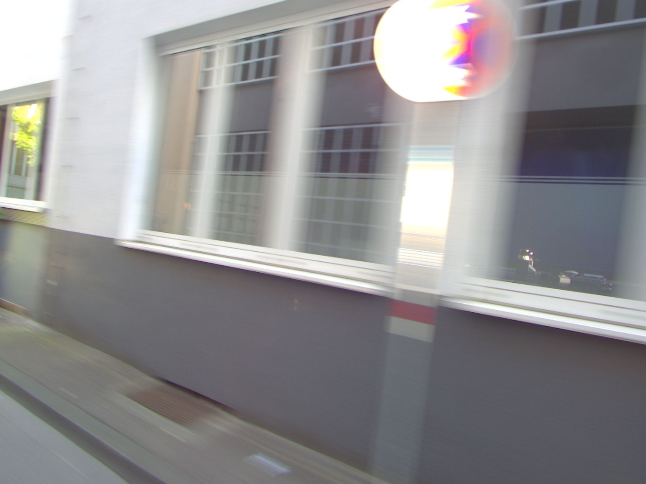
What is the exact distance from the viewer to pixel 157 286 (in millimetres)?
3665

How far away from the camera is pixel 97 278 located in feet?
13.5

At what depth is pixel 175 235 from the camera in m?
3.89

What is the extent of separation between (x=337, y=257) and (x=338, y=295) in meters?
0.31

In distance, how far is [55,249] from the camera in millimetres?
4669

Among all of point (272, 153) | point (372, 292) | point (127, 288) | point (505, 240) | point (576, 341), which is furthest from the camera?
point (272, 153)

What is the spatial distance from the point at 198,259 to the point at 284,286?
0.91 metres

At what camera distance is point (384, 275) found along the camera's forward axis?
2.76 m

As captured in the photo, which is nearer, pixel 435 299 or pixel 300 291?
pixel 435 299

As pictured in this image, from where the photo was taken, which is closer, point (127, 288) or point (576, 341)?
point (576, 341)

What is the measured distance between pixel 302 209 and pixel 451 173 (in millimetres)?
1171

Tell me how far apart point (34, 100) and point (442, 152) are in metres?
6.11

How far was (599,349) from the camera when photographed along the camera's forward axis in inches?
78.5

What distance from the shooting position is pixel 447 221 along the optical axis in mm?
2454

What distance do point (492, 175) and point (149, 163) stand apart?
3.31 m

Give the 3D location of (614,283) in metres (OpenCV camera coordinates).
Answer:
(1.53, 0.21, 2.15)

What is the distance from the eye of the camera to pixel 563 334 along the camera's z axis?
2.10 meters

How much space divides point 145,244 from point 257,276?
162cm

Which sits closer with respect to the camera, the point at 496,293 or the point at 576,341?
the point at 576,341

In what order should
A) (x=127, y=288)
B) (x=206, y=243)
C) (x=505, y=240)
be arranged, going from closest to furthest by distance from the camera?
(x=505, y=240) → (x=206, y=243) → (x=127, y=288)

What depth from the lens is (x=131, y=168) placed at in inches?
158

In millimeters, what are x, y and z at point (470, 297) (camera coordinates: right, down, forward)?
(907, 332, 2474)

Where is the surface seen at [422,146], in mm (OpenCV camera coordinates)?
(619, -577, 2544)
